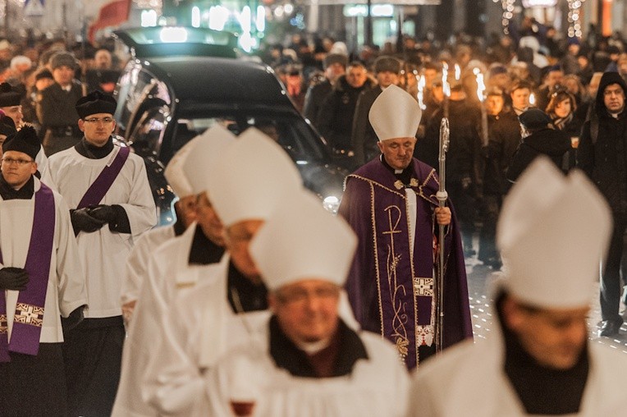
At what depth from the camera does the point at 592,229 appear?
12.3 feet

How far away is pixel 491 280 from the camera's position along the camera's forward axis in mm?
14438

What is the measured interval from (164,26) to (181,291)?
37.8 ft

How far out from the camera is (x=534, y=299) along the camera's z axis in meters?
3.72

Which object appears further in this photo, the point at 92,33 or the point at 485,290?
the point at 92,33

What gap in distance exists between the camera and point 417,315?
9078mm

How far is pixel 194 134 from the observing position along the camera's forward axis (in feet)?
45.9

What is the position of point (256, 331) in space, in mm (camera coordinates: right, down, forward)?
(-169, 365, 4477)

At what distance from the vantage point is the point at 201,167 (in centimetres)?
643

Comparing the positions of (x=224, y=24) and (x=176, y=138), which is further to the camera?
(x=224, y=24)

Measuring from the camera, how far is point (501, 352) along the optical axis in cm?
388

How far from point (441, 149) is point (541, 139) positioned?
3358 millimetres

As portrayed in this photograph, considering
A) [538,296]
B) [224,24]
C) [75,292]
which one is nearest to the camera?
[538,296]

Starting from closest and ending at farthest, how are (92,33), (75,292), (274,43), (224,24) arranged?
(75,292)
(92,33)
(224,24)
(274,43)

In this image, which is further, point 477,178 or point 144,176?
point 477,178

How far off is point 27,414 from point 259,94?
21.6 ft

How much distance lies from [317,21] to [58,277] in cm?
6332

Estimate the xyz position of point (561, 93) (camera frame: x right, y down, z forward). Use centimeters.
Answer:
(251, -117, 1523)

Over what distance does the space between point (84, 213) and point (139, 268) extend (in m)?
2.30

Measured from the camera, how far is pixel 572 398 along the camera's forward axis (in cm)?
379

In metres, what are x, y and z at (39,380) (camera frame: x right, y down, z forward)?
(-1.54, 0.97, 8.47)

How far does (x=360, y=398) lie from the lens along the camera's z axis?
13.5 ft

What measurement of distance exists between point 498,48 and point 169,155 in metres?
17.7
